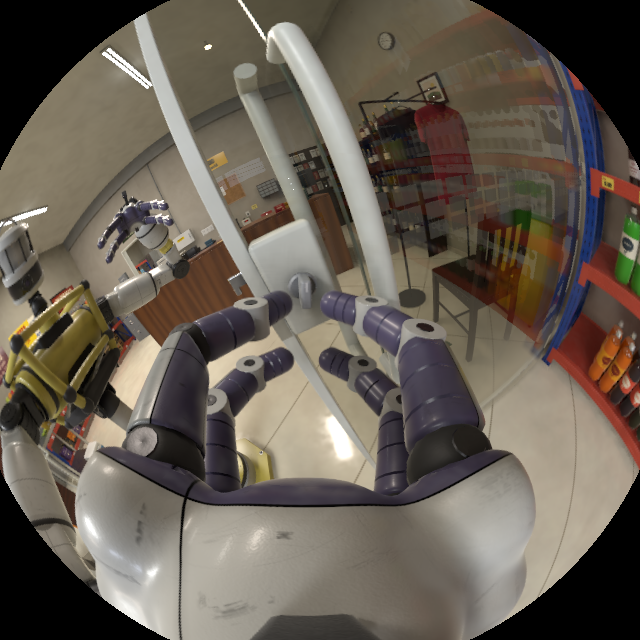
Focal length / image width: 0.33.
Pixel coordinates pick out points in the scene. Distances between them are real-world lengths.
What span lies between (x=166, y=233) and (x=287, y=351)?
1.003m

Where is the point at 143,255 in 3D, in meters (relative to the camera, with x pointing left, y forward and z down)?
(7.355, 6.443, -2.688)

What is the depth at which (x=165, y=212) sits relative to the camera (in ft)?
11.187

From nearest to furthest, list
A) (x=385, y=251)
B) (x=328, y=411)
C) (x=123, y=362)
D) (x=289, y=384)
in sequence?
(x=385, y=251) → (x=328, y=411) → (x=289, y=384) → (x=123, y=362)

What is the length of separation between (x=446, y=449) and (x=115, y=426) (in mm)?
3857

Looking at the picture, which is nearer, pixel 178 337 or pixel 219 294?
pixel 178 337

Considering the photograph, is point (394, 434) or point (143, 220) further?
point (143, 220)

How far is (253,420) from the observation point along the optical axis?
1.386 metres

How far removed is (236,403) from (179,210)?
16.816ft

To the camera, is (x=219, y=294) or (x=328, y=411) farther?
(x=219, y=294)

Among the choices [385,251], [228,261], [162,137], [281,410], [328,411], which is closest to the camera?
[385,251]

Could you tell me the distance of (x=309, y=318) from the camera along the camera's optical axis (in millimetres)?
245

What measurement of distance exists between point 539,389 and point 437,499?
1.502m

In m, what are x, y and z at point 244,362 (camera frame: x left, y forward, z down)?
(0.067, 0.179, 0.038)

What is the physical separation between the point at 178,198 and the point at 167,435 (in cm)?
520.3

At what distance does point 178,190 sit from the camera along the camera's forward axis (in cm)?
326.3

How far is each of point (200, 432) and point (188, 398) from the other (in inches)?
0.53

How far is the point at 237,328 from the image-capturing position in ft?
0.421

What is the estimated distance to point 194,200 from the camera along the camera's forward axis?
137.95 inches

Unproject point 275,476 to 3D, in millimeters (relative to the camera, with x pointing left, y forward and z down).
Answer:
(263, 1003, 924)

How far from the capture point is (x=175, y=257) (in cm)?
92.0

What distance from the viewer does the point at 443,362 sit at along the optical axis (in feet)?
0.267

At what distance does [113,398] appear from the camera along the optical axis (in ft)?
1.679
